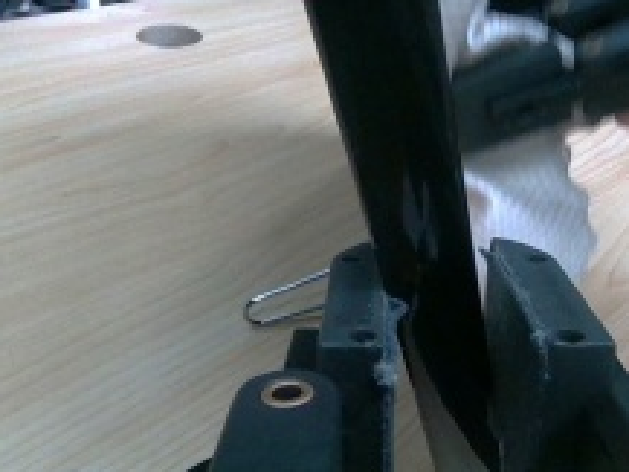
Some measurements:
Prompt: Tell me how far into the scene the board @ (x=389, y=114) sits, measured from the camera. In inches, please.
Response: Estimated at 3.0 in.

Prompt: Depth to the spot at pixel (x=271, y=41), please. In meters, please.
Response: Maybe 0.527 m.

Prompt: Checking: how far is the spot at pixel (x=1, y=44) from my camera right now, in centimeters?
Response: The camera is 48.7 cm from the spot at pixel (x=1, y=44).

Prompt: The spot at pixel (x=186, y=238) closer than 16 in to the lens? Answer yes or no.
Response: Yes.

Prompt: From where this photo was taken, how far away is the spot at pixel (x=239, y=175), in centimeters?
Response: Maybe 36.4 cm.

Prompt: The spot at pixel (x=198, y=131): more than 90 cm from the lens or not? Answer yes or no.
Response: No.

